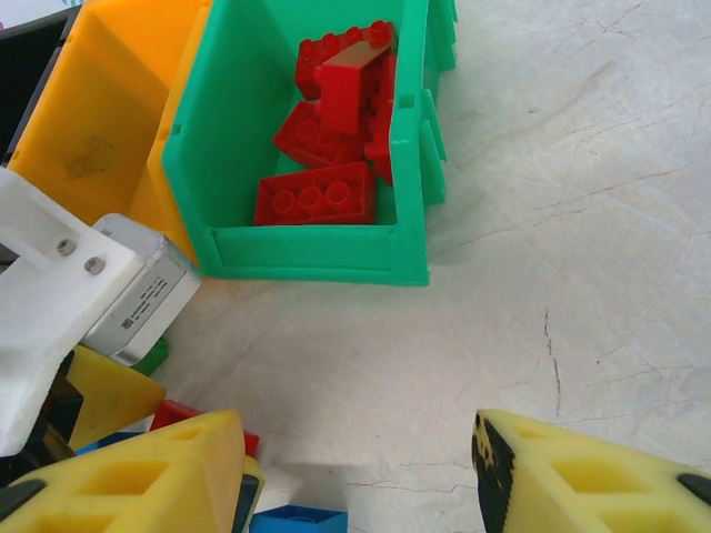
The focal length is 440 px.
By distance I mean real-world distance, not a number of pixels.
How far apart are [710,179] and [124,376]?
0.937 ft

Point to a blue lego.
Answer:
[297,519]

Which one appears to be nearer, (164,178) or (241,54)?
(164,178)

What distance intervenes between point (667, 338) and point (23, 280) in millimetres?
233

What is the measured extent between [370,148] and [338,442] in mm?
146

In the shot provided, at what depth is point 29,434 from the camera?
0.406 feet

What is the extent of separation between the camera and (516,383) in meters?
0.189

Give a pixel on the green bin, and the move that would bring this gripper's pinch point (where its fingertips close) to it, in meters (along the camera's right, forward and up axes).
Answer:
[299,251], offset (-0.026, 0.114, 0.043)

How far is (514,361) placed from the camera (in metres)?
0.193

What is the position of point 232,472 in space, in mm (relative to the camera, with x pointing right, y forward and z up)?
(-23, 86, -40)

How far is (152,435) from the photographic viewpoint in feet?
0.252

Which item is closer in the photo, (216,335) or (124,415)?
(124,415)

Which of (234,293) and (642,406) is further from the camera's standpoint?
(234,293)

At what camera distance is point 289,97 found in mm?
290

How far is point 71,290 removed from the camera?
0.129m

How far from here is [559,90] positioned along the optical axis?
23.0cm

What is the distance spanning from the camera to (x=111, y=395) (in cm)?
20.8

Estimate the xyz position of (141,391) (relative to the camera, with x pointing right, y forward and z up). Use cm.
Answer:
(-10.9, 22.6, -6.4)

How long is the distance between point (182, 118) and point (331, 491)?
0.190 m
